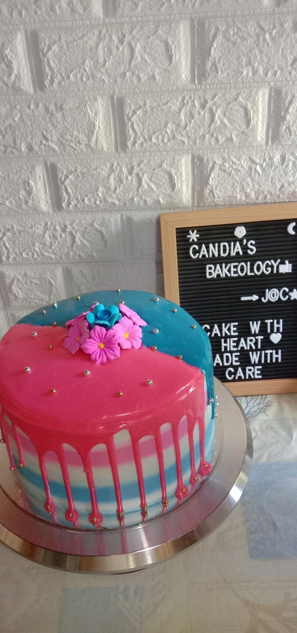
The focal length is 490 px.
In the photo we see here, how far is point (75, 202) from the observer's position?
104 cm

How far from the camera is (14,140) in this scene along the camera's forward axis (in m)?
0.98

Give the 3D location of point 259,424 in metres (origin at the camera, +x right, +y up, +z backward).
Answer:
(0.24, -0.23, -1.05)

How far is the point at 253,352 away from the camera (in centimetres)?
112

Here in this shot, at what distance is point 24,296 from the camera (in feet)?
3.81

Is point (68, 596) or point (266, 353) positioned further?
point (266, 353)

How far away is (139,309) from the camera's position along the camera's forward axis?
33.3 inches

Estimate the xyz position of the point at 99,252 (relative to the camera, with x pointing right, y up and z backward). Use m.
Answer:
(-0.11, 0.14, -1.09)

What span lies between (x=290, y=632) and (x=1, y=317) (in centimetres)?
87

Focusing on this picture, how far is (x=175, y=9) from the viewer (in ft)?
2.80

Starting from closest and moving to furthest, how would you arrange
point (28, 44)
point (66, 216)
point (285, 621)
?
point (285, 621)
point (28, 44)
point (66, 216)

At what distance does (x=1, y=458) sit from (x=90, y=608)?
31 centimetres

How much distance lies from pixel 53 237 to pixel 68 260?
0.06 metres

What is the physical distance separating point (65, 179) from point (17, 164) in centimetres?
10

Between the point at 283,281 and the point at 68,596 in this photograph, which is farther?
the point at 283,281

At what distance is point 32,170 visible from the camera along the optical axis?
1010mm

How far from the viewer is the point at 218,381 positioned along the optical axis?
3.40 ft

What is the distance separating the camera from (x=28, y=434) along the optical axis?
70 centimetres

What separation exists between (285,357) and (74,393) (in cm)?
60

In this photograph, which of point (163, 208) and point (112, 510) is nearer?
point (112, 510)

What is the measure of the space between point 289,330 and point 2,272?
0.67 m

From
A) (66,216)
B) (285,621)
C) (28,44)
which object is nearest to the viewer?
(285,621)

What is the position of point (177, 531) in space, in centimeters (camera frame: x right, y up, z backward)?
(4, -33, -76)
